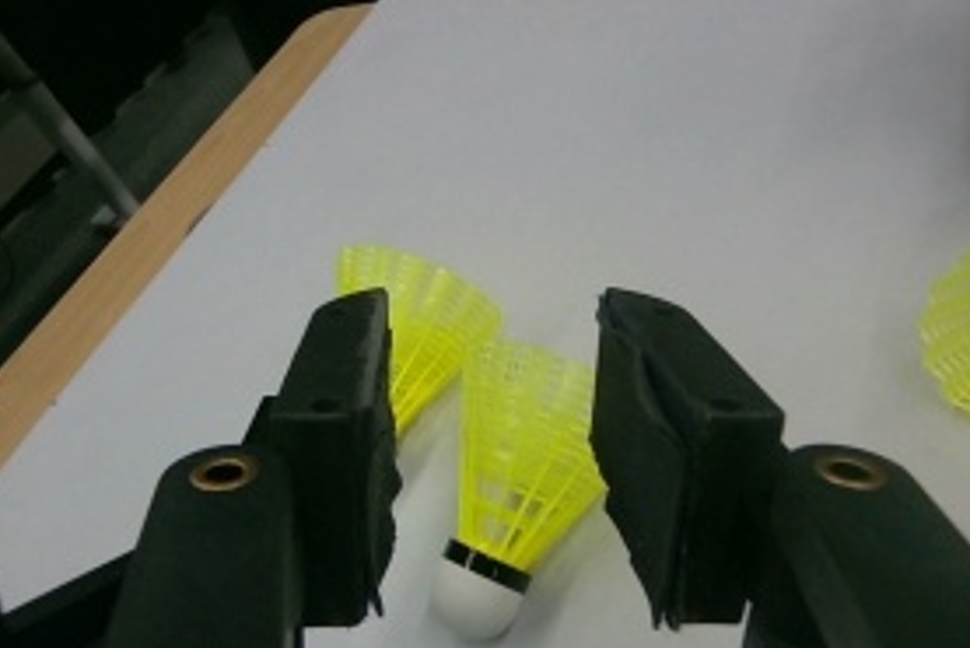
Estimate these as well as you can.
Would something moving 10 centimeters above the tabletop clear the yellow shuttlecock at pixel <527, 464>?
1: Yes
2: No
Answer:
1
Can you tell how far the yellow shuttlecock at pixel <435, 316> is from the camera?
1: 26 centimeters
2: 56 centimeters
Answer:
1
